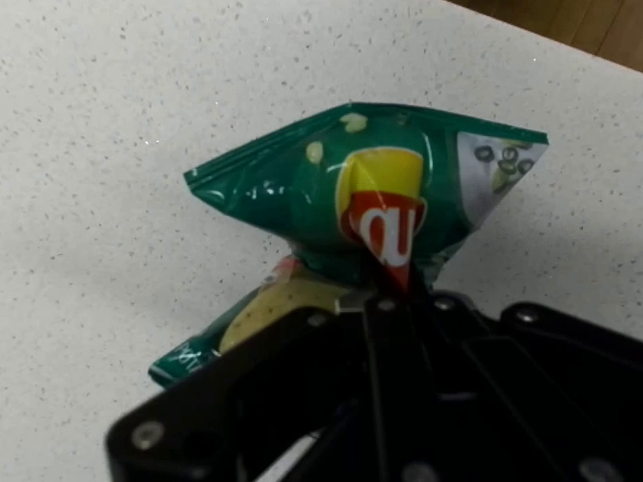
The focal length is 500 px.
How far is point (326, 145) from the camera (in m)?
0.16
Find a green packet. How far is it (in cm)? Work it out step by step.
Pixel: (378, 181)
Edges: (186, 179), (495, 204)
Size in pixels = √((495 − 186)² + (204 − 179)²) = 310 px
Physical size ≈ 9.9 cm
Distance = focal length × physical size ÷ size in pixels = 500 × 9.9 ÷ 310 = 16.0 cm
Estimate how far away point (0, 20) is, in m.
0.31
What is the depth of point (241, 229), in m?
0.34
